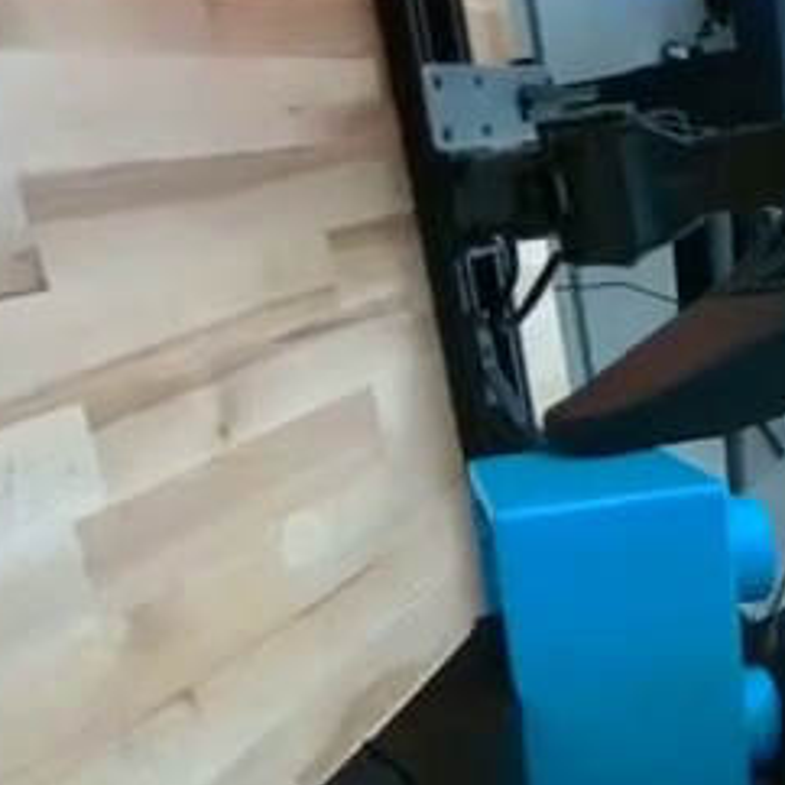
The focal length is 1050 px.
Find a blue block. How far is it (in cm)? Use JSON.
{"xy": [627, 543], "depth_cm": 8.5}
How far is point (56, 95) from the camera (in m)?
0.405
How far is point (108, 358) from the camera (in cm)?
42.3
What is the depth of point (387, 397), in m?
0.604
